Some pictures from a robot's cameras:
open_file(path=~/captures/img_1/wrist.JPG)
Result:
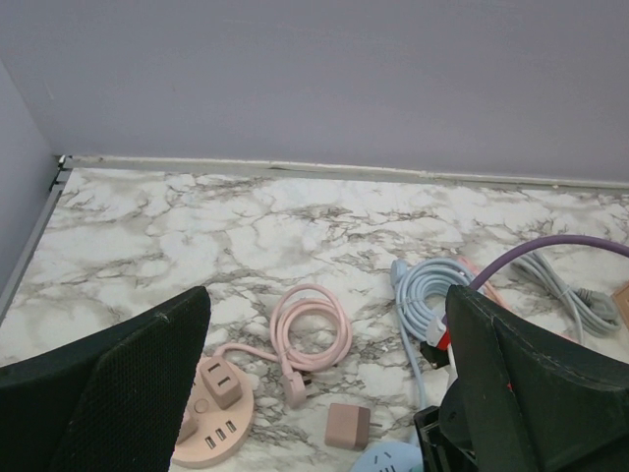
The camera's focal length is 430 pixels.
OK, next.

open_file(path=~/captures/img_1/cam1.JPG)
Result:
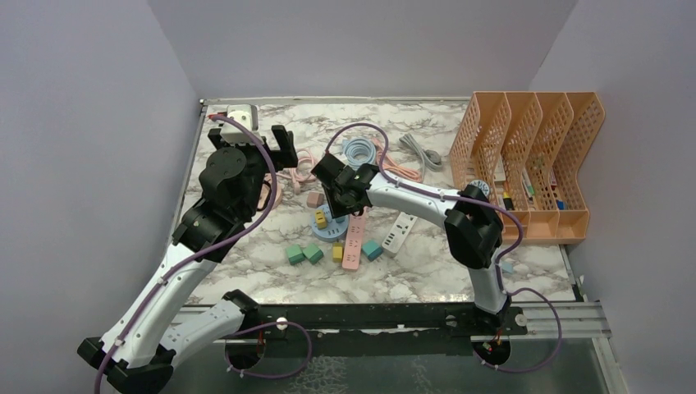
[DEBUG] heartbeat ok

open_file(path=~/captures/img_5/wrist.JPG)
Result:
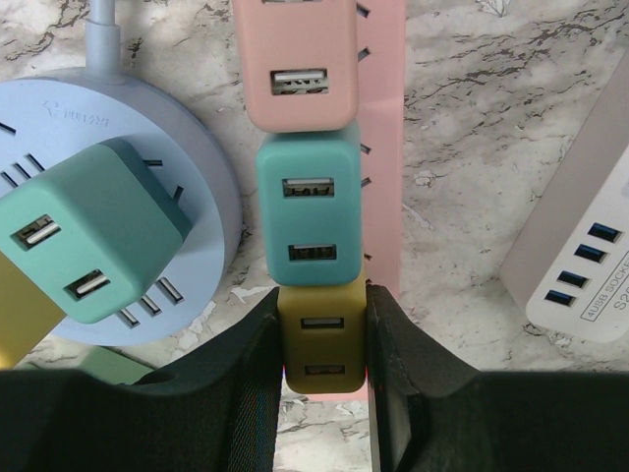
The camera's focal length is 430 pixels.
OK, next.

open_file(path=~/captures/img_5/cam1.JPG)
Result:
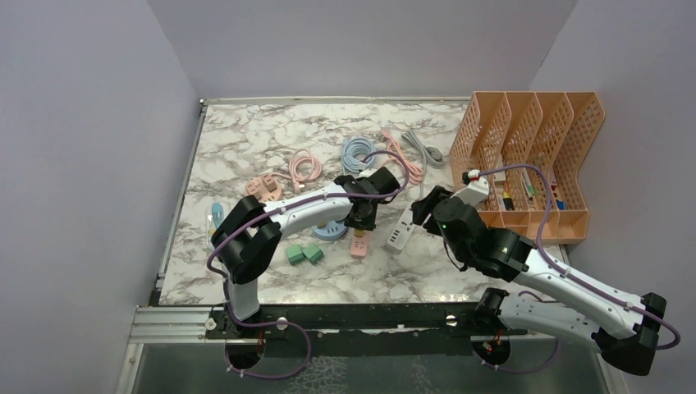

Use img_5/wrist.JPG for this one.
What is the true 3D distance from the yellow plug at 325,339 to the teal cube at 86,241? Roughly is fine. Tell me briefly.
Best guess: 69 millimetres.
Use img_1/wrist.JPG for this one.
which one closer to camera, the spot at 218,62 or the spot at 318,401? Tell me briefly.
Closer: the spot at 318,401
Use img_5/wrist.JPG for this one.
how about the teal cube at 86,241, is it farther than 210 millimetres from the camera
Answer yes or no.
No.
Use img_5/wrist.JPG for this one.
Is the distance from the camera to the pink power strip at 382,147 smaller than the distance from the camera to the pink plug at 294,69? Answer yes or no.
No.
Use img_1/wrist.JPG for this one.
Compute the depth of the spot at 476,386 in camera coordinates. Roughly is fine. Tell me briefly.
I'd say 114 millimetres.
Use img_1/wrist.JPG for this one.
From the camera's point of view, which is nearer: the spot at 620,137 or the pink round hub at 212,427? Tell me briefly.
The pink round hub at 212,427 is closest.
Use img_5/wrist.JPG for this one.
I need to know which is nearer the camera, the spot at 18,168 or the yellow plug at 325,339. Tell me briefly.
It's the yellow plug at 325,339.
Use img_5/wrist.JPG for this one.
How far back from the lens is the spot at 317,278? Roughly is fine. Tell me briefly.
116 millimetres.
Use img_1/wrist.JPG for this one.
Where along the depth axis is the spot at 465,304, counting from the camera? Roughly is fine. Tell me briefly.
About 125 millimetres.
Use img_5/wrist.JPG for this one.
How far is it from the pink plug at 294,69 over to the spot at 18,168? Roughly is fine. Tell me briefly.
Looks like 118 millimetres.
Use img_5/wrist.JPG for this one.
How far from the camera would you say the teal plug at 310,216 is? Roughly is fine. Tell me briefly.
The depth is 107 millimetres.
